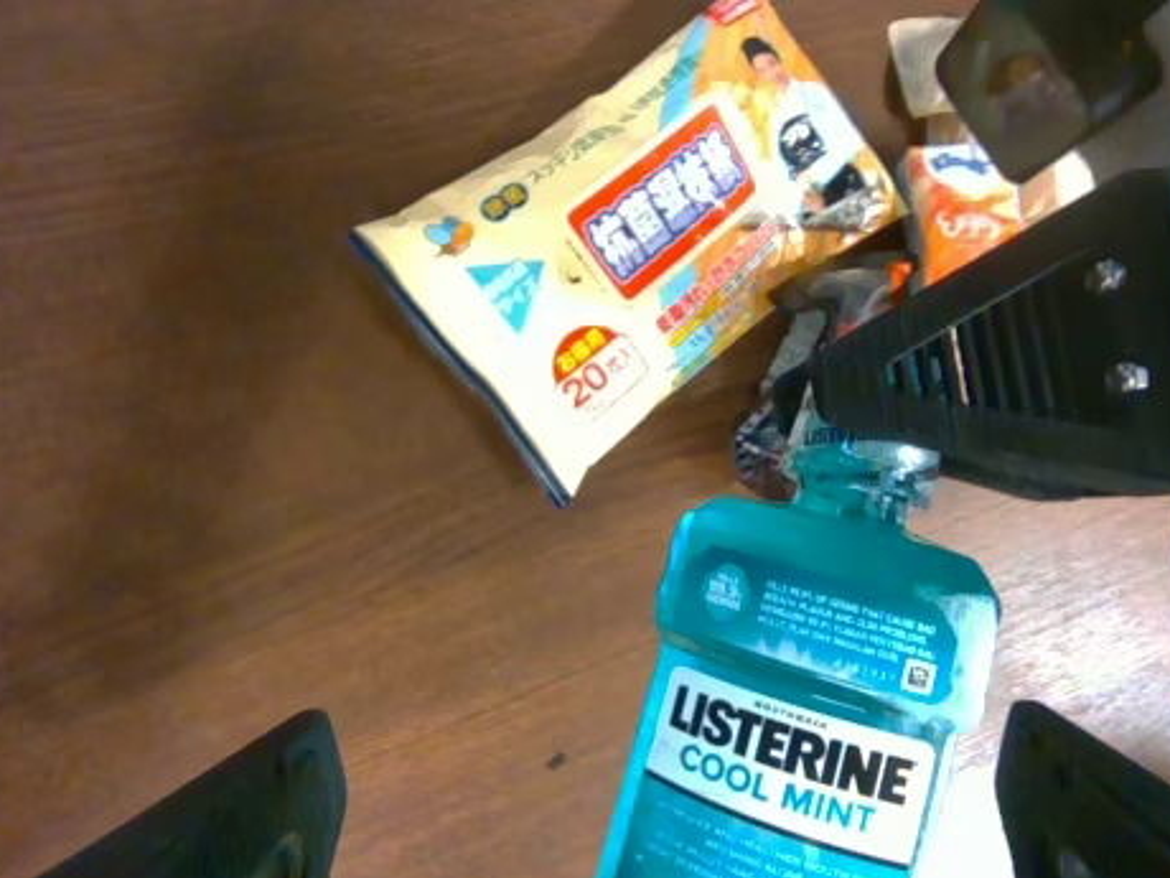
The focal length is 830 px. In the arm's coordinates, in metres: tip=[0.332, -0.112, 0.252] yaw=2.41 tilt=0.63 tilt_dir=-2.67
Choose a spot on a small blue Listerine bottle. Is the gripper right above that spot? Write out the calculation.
Small blue Listerine bottle: at (822, 614)
Going straight down, the gripper lands at: (512, 616)
Error right in the picture ≈ 0.040 m
Error up in the picture ≈ 0.013 m
Picture right, in the arm's axes = (cos(yaw), sin(yaw)) = (cos(2.41), sin(2.41)) = (-0.744, 0.668)
Picture up, in the arm's axes = (-sin(yaw), cos(yaw)) = (-0.668, -0.744)
Move = error right × picture right + error up × picture up = 0.040 × (-0.744, 0.668) + 0.013 × (-0.668, -0.744) = (-0.038, 0.017) m
Target = tip + move = (0.332, -0.112) + (-0.038, 0.017) = (0.294, -0.095) m
Distance to move = √((-0.038)² + 0.017²) = 0.042 m
Lined up (within 0.02 m)? 0.042 ≥ 0.02, so no
